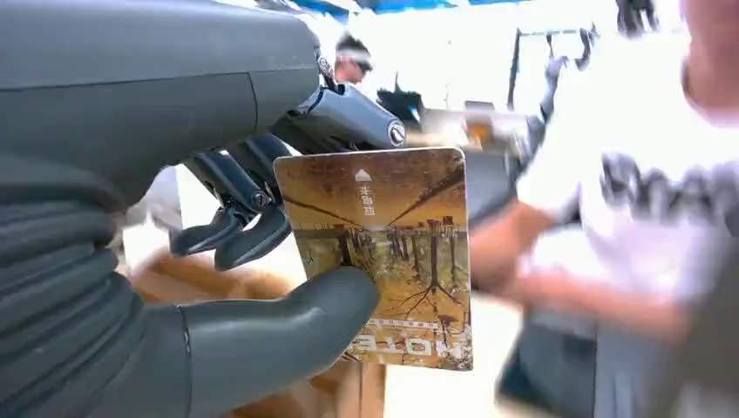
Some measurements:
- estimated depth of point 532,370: 344 mm
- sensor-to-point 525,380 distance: 333 mm
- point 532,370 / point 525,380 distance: 17 mm
